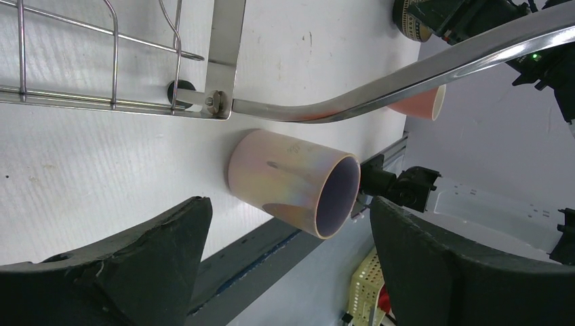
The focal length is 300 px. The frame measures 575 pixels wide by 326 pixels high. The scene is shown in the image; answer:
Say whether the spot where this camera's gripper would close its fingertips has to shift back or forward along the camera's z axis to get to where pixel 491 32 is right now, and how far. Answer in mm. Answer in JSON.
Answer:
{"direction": "back", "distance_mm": 34}

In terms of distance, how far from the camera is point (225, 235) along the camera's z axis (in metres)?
0.362

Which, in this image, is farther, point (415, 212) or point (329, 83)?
point (415, 212)

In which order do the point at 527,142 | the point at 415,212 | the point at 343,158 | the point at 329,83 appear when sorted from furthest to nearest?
1. the point at 527,142
2. the point at 415,212
3. the point at 329,83
4. the point at 343,158

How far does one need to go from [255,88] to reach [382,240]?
263mm

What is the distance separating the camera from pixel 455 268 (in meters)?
0.072

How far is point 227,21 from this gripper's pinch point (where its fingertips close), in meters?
0.135

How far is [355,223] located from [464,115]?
1.315ft

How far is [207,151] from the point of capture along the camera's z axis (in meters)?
0.312

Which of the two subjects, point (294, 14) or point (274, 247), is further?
point (274, 247)

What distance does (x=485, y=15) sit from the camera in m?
0.413

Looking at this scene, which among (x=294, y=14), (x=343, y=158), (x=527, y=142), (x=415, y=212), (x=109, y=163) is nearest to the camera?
(x=109, y=163)

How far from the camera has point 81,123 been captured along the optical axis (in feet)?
0.690

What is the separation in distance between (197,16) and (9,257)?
0.234 metres

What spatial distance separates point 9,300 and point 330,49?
1.482ft

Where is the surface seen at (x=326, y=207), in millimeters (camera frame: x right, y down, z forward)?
(34, 50, 327)

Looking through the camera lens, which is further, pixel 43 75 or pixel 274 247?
pixel 274 247

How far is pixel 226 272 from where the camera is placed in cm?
38.8

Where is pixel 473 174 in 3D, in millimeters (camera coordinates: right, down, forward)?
(483, 33, 808)

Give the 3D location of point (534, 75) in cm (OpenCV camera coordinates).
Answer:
(30.5, -11.0, 38.1)

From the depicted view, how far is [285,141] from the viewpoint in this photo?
0.315 meters

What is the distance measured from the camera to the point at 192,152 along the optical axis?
0.298m

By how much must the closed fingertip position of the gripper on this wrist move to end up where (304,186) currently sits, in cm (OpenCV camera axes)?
(1.0, 0.3, 12.0)

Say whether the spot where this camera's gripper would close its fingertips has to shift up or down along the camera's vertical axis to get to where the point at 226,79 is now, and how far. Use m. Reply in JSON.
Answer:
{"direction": "up", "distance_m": 0.076}

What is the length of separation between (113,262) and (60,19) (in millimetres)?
188

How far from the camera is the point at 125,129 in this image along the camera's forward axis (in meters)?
0.238

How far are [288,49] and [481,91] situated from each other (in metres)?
0.600
